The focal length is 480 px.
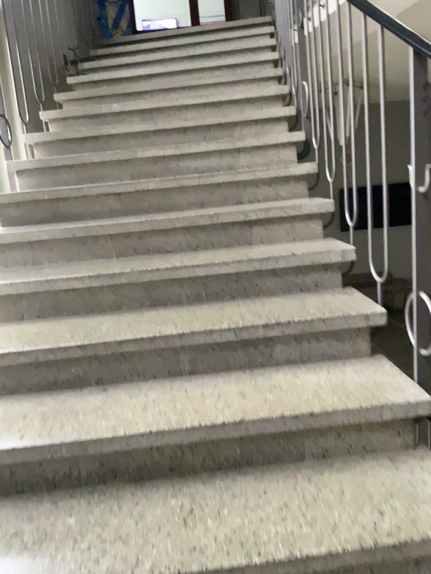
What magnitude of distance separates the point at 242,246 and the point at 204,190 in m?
0.51

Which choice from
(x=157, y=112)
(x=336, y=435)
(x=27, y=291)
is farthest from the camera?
(x=157, y=112)

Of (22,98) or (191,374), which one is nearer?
(191,374)

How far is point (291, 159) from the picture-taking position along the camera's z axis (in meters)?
2.57

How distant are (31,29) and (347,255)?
2.51 metres

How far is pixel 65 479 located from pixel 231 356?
1.96ft

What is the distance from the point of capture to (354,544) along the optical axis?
101cm

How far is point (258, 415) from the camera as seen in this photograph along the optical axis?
1.28m

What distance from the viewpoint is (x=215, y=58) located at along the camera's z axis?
3.80 metres

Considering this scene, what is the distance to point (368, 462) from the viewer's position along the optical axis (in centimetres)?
129

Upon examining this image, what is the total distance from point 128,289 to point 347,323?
31.9 inches

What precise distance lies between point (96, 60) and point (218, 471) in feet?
12.4

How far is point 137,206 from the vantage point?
2.29 meters

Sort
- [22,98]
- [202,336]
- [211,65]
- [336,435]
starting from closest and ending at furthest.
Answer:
1. [336,435]
2. [202,336]
3. [22,98]
4. [211,65]

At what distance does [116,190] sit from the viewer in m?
2.37

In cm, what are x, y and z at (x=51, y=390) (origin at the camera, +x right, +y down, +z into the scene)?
(-53, 36, 157)

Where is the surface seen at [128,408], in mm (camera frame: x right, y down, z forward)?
(-253, 373, 1400)

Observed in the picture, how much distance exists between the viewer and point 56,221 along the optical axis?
7.45 ft

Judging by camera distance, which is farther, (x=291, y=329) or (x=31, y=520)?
(x=291, y=329)

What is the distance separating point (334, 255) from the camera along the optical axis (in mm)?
1808

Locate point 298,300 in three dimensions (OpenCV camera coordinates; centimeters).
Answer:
(30, 7, 173)

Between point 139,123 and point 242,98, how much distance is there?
2.37 ft

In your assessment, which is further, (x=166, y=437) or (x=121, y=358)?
(x=121, y=358)
